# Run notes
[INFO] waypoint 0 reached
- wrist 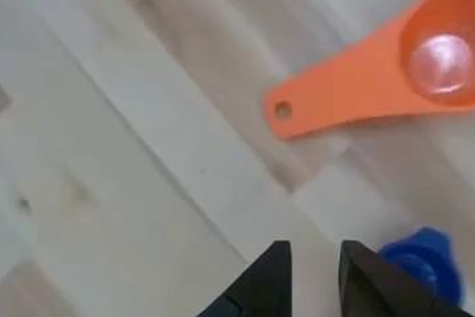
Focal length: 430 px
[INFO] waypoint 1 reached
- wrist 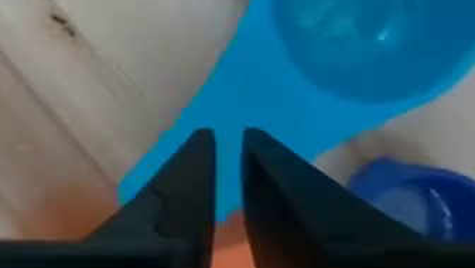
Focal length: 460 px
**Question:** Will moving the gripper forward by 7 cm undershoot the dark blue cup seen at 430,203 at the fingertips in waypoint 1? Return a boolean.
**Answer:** False

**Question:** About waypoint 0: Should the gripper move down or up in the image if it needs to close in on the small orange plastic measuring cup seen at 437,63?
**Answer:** Up.

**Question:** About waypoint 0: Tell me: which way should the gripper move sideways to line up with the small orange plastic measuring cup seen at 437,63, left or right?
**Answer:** Right.

